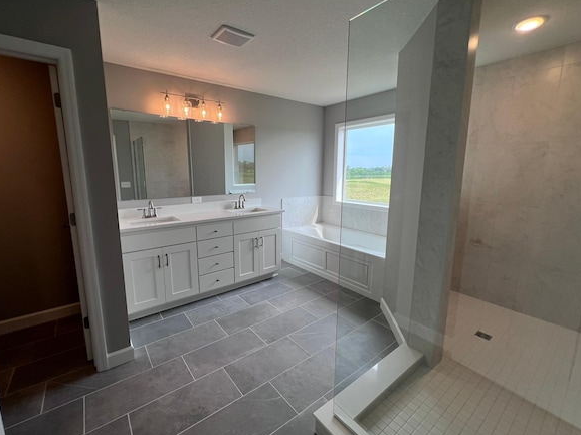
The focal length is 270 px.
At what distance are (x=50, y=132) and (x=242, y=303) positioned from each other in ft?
7.77

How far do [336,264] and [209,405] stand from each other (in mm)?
2053

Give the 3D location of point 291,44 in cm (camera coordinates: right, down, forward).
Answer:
(0, -142, 217)

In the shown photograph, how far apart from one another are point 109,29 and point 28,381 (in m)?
2.48

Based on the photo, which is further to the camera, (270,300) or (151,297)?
(270,300)

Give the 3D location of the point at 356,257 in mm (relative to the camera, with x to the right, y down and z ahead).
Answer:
(708, 434, 2950)

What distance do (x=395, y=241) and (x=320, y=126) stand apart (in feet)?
8.44

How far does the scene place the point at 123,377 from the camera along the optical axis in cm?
177

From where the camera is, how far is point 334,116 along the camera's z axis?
4.19 meters

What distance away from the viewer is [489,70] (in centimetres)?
236

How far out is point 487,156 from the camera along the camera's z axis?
2.54 metres

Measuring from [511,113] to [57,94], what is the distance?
3390mm

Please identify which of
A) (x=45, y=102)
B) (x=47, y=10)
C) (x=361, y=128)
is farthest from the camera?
(x=361, y=128)

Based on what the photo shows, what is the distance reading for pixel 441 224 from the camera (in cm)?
173

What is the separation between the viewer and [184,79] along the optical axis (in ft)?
9.41

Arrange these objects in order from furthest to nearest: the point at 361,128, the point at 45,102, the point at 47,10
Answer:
the point at 361,128
the point at 45,102
the point at 47,10

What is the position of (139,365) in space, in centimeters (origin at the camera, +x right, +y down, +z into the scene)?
(-109, 106, 189)

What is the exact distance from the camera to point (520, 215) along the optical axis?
94.5 inches

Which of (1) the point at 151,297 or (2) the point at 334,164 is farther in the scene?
(2) the point at 334,164

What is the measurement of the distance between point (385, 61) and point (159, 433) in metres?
3.24

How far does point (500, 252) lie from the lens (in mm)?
2549

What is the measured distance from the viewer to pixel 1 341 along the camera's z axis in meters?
2.07
